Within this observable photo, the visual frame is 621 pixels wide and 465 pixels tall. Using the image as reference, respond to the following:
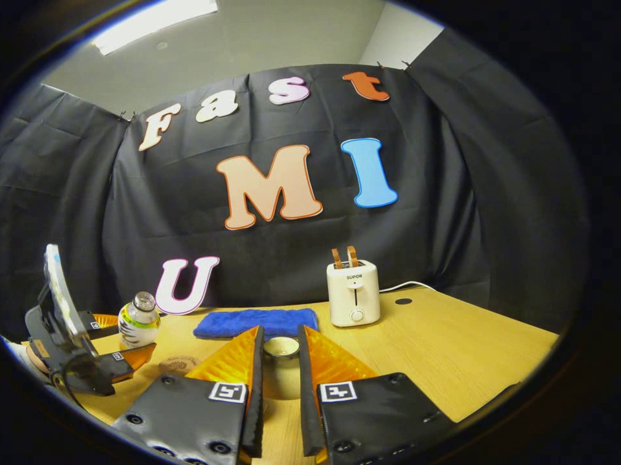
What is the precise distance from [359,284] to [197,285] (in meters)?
0.610

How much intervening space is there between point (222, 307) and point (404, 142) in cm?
113.8

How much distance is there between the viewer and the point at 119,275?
75.2 centimetres

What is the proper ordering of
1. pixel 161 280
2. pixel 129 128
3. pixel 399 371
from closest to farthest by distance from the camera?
pixel 399 371
pixel 161 280
pixel 129 128

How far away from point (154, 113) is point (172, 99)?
6.87 inches

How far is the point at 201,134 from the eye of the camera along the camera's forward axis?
838mm

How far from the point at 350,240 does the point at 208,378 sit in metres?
0.721

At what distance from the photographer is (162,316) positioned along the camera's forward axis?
608mm

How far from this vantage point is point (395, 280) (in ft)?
2.364

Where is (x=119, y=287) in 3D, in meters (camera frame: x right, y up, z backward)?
(-1.039, -0.343, -0.744)

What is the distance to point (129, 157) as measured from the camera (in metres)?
0.857

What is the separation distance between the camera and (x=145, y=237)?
77.1 cm

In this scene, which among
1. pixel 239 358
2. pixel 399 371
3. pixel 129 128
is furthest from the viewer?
pixel 129 128

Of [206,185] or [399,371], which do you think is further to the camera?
[206,185]

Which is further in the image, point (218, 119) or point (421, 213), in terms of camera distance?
point (218, 119)

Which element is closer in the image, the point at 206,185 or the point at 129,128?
the point at 206,185

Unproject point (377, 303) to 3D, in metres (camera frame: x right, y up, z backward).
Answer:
(0.173, -0.200, -0.477)

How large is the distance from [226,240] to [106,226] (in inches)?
34.56

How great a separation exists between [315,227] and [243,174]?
0.386 meters

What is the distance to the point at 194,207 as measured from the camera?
0.784 meters

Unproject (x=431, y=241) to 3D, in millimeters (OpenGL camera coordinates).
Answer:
(466, -34, -705)

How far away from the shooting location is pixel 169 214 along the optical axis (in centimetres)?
78.6

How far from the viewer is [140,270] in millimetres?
754
